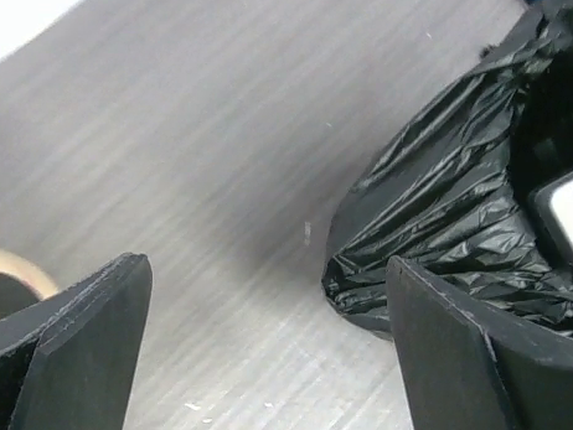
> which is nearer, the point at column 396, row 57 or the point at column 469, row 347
The point at column 469, row 347.
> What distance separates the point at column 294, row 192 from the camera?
Approx. 47.4cm.
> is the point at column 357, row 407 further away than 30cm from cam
Yes.
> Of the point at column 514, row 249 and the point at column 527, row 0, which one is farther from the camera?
The point at column 527, row 0.
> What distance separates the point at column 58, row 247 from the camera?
Approx. 43.6cm.
